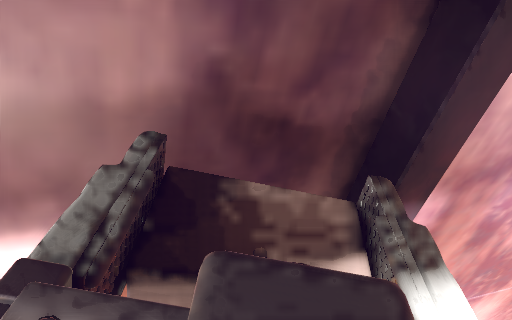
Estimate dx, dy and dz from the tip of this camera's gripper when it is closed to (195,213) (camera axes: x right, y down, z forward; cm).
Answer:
(-2.4, 0.9, -2.8)

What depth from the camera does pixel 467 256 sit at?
0.52 m

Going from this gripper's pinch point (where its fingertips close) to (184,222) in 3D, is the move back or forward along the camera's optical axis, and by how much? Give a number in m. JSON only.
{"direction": "back", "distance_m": 0.032}

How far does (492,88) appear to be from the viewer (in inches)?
8.73

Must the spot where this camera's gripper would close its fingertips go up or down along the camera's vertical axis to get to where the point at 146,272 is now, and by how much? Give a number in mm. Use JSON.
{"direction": "down", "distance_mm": 24}

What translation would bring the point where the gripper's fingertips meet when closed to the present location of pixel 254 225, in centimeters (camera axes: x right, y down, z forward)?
(-0.3, 1.4, -2.7)

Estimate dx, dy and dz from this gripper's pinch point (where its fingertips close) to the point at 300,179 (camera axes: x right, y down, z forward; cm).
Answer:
(3.3, 0.6, 14.1)

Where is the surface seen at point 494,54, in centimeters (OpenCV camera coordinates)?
(13.1, -5.8, 20.4)

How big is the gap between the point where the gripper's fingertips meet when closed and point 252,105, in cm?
9.1

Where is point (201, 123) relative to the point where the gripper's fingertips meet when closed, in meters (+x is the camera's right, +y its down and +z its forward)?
(-0.037, -0.033, 0.076)

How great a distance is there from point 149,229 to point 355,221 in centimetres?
7.7

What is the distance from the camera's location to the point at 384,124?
26.6 cm

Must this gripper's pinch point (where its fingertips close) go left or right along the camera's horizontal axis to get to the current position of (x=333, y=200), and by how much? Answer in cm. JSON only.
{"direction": "right", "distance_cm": 2.9}

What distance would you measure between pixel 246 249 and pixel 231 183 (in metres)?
0.03

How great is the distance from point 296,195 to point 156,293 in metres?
0.06

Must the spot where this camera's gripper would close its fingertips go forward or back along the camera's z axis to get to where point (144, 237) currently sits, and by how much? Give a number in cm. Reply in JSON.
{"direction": "back", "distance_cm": 4.0}

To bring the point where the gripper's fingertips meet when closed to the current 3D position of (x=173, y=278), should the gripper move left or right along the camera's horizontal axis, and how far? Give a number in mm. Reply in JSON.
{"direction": "left", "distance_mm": 27}

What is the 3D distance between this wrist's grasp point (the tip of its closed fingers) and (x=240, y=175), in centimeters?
11.8

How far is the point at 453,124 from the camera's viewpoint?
0.763 feet

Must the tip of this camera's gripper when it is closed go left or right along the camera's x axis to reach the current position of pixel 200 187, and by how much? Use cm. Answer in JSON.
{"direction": "left", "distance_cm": 2.4}
